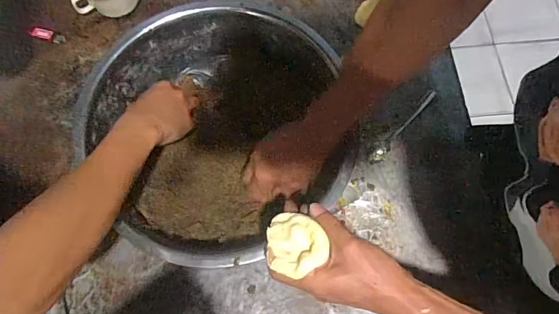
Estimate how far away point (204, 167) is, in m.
0.477
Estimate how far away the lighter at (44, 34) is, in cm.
69.0
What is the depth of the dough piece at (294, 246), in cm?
39.8
